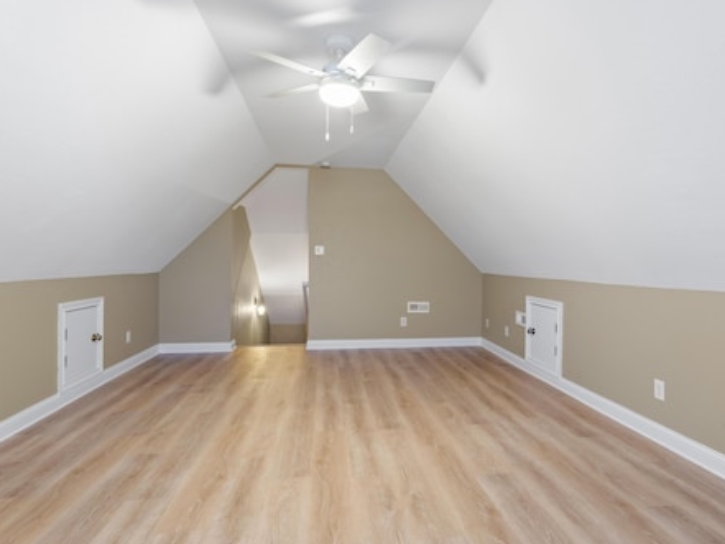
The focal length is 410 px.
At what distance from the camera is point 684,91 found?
1564mm

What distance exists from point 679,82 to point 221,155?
3.57m

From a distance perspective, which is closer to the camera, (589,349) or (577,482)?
(577,482)

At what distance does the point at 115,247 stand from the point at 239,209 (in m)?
2.21

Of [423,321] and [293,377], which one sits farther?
[423,321]

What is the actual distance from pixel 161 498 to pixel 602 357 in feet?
10.2

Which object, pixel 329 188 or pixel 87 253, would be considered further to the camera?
pixel 329 188

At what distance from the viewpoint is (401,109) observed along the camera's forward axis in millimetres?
3517

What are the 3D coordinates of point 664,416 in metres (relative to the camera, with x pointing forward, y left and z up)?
(2.54, -1.98, -0.94)

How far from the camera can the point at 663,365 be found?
2576 mm

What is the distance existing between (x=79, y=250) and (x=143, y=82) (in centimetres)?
165

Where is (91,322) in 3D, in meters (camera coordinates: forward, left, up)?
(4.01, 2.43, -0.45)

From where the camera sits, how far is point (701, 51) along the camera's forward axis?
1413 millimetres

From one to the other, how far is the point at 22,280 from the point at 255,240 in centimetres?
482

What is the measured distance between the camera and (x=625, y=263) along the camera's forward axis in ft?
9.03

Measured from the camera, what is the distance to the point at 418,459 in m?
2.48

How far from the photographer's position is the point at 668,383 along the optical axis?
2530 mm

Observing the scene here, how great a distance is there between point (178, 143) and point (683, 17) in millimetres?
3204

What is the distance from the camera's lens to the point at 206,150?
370 centimetres

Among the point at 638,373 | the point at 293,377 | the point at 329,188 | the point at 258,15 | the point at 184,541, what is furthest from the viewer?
the point at 329,188

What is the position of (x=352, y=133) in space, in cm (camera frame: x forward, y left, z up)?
(414, 8, 139)

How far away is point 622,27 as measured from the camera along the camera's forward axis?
1.62 meters

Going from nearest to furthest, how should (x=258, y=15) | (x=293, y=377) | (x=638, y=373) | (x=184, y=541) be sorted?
(x=184, y=541) < (x=258, y=15) < (x=638, y=373) < (x=293, y=377)
